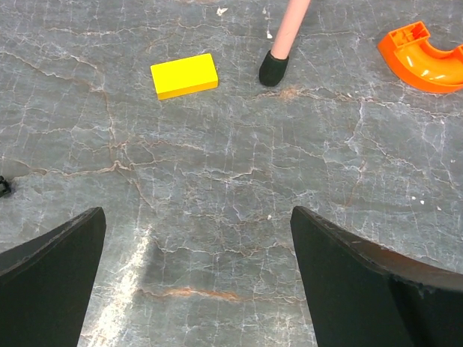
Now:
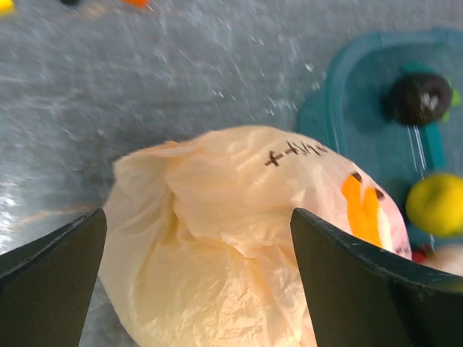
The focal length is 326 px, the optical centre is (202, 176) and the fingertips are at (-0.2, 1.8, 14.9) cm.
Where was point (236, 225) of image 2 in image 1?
out of view
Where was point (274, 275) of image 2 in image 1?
out of view
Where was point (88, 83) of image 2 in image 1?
[267, 162]
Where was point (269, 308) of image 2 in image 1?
out of view
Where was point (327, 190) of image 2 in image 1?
out of view
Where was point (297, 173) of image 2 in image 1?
out of view
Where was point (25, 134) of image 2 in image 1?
[194, 202]
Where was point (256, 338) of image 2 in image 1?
out of view
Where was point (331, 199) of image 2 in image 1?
out of view
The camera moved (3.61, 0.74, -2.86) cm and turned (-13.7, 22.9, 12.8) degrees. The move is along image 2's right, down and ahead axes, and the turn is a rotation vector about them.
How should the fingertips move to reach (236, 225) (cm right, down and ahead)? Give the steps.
Match in image 1: out of view, so can't triangulate
Estimated depth ≈ 16.2 cm
Right of the camera = (x − centre x) × depth ÷ focal length = (236 − 202) × 16.2 ÷ 326 = 1.7 cm
Down from the camera = (y − centre y) × depth ÷ focal length = (225 − 176) × 16.2 ÷ 326 = 2.4 cm
Offset = (right, down, depth) − fingertips = (1.7, 2.4, 16.2) − (-0.2, 1.8, 14.9) = (1.9, 0.6, 1.3) cm
If I closed now, would that point be between the fingertips? maybe
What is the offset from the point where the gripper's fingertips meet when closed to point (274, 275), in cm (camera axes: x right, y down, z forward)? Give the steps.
Match in image 1: out of view, so can't triangulate
Estimated depth ≈ 16.1 cm
Right of the camera = (x − centre x) × depth ÷ focal length = (274 − 202) × 16.1 ÷ 326 = 3.6 cm
Down from the camera = (y − centre y) × depth ÷ focal length = (275 − 176) × 16.1 ÷ 326 = 4.9 cm
Offset = (right, down, depth) − fingertips = (3.6, 4.9, 16.1) − (-0.2, 1.8, 14.9) = (3.8, 3.1, 1.2) cm
If I closed now, would that point be between the fingertips? no
